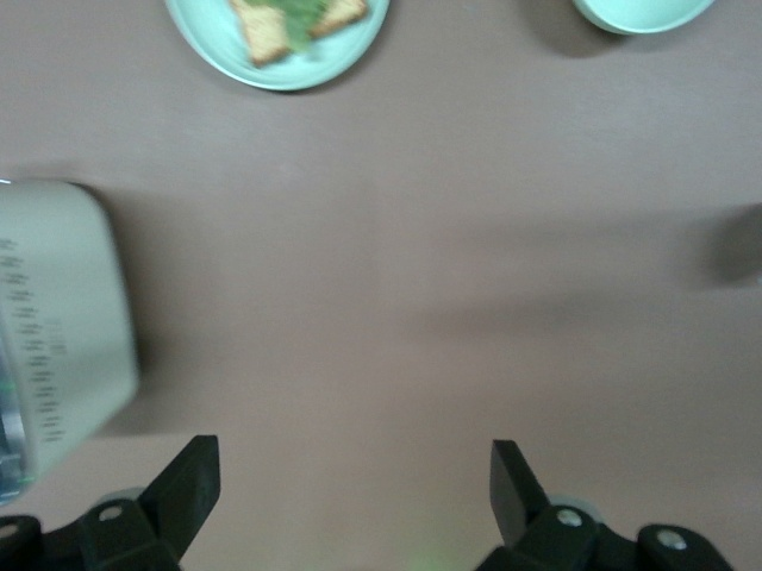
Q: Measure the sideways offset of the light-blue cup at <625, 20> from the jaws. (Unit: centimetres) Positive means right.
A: 22.3
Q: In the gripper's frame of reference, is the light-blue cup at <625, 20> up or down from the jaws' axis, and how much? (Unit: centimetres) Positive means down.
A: -27.9
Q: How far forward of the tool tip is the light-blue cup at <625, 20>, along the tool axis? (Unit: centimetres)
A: 26.7
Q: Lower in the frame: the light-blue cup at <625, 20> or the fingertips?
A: the fingertips
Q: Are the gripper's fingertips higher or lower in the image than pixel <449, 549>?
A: higher
